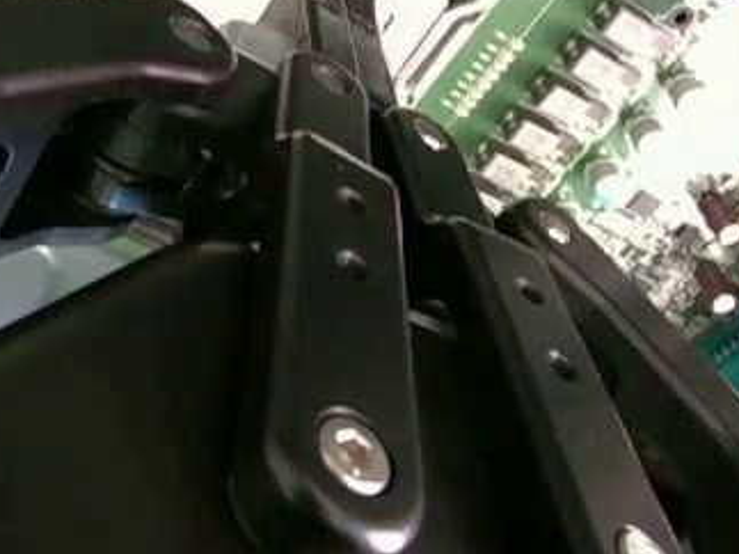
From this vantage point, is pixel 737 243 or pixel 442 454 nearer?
pixel 442 454

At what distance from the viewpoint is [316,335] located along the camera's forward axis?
7.9cm

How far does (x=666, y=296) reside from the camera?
25.2 cm

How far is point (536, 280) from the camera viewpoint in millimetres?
108

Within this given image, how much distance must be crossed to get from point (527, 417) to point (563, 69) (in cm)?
13.1

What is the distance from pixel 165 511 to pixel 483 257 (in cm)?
5.2

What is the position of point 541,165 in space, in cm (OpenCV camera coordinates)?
(4.1, -2.7, 22.3)

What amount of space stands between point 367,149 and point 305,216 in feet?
0.09

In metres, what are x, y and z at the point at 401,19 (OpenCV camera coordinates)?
(0.007, -0.054, 0.190)

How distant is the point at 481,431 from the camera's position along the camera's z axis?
3.65 inches

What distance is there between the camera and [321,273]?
86 mm

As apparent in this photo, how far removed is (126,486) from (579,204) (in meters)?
0.18

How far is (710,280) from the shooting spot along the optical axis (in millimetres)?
241

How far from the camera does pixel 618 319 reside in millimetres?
121

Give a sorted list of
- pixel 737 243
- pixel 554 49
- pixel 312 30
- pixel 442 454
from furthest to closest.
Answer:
pixel 737 243 > pixel 554 49 > pixel 312 30 > pixel 442 454

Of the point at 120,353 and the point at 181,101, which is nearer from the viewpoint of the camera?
the point at 120,353

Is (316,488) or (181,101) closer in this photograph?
(316,488)

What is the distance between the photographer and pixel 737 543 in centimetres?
10.2

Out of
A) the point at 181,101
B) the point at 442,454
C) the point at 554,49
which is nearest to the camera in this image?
the point at 442,454

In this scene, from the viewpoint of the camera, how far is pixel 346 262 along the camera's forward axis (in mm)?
91

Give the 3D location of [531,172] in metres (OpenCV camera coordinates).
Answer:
(0.039, -0.025, 0.223)

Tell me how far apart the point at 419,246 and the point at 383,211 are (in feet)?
0.05
